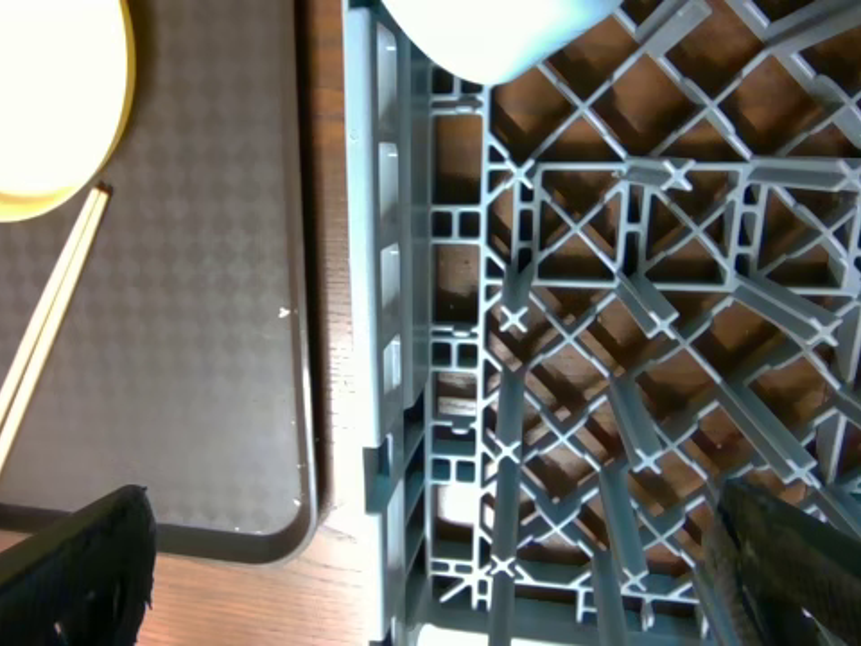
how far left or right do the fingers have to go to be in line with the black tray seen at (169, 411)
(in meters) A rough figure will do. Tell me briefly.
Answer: 0.16 metres left.
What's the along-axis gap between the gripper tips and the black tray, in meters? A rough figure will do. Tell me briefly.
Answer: Looks like 0.23 metres.
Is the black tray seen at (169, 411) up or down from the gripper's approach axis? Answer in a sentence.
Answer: Shift down.
